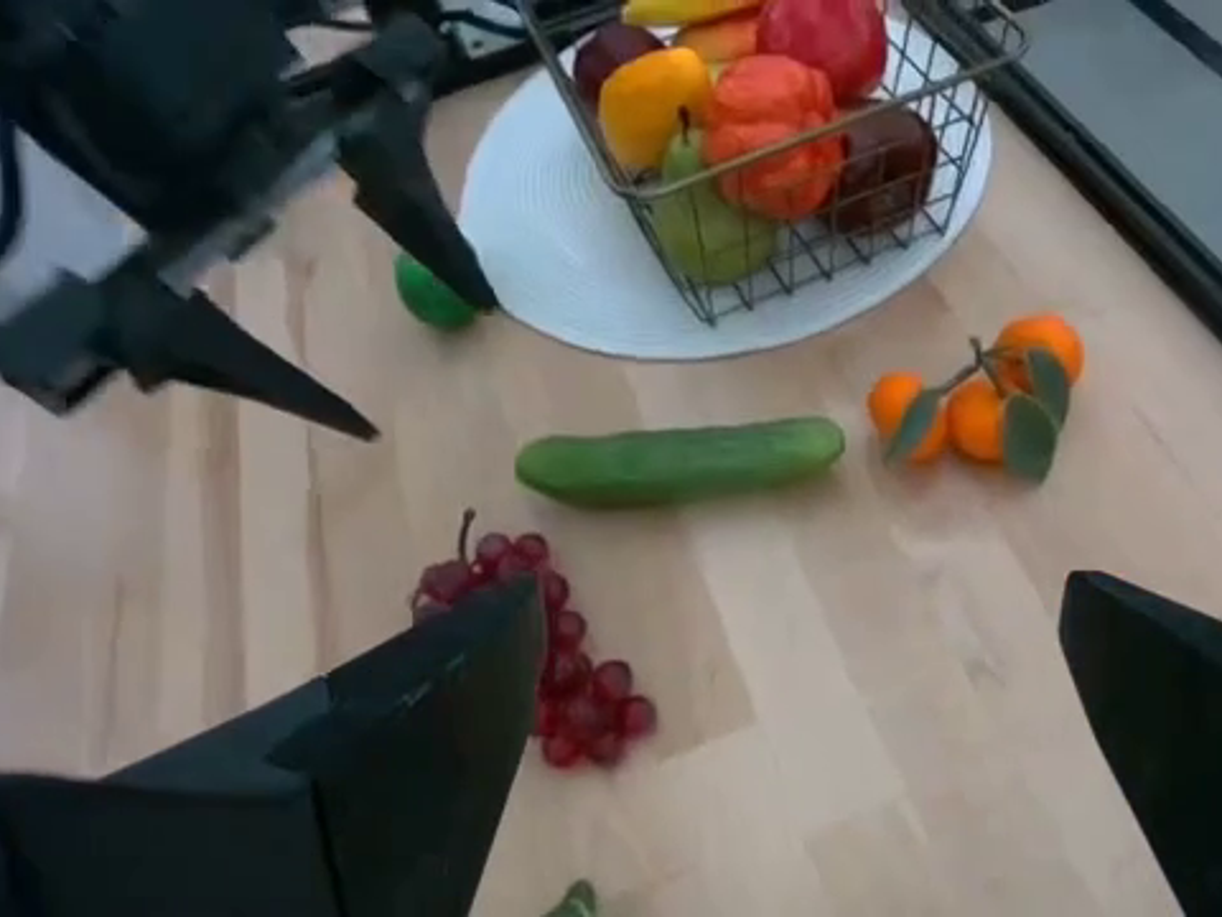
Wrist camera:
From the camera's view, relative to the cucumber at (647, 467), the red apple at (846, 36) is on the right.
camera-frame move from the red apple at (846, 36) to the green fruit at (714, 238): 7.6 centimetres to the left, 11.8 centimetres down and 0.7 centimetres back
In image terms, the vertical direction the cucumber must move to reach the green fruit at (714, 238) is up.
